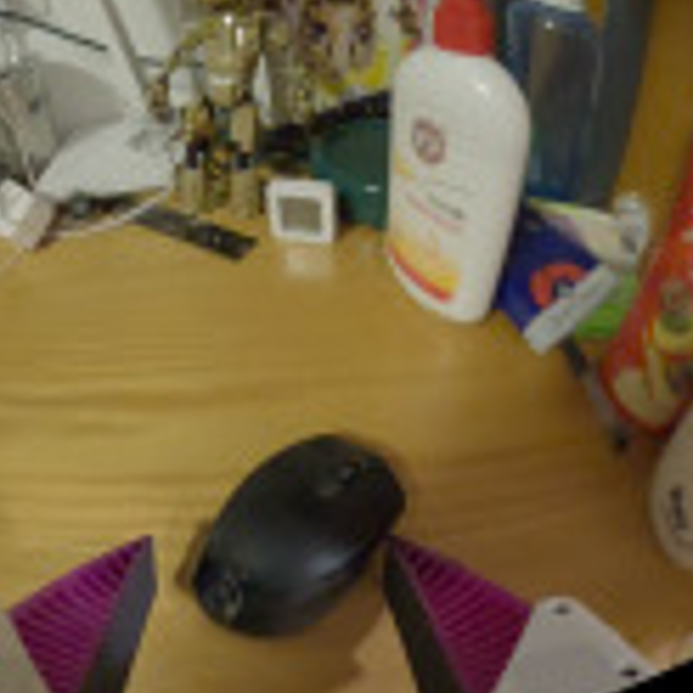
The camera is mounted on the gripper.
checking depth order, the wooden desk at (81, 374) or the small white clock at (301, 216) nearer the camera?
The wooden desk
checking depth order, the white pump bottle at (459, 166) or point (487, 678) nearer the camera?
Point (487, 678)
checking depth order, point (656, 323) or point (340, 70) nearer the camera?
Point (656, 323)
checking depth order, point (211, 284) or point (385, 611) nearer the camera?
Point (385, 611)
